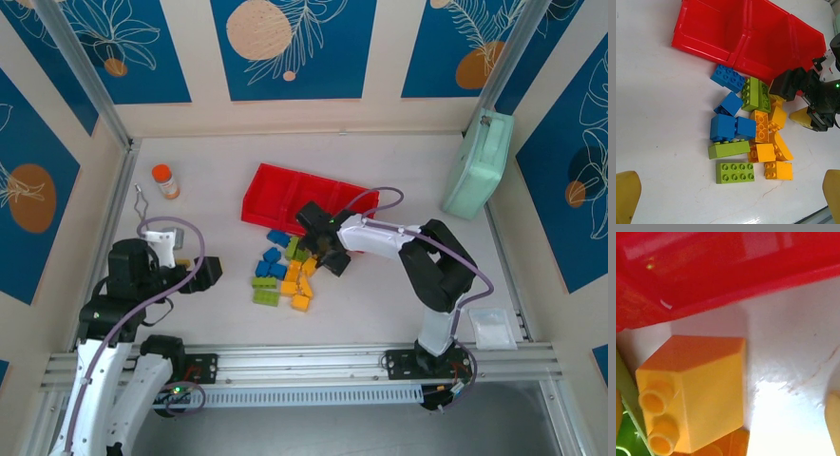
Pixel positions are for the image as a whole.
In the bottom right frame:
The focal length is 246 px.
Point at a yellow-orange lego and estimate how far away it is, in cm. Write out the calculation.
Position in the image: (694, 393)
Edges: (689, 453), (691, 336)
Apparent size = √((691 − 689)² + (453 − 336)²) = 117 px
True size ≈ 4.1 cm
Depth = focal length × true size ÷ apparent size = 246 × 4.1 ÷ 117 = 8.6 cm
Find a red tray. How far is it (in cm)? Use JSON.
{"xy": [711, 259], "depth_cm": 4.6}
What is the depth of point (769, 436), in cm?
10.8
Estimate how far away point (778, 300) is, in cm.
8.9
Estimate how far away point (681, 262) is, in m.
0.046
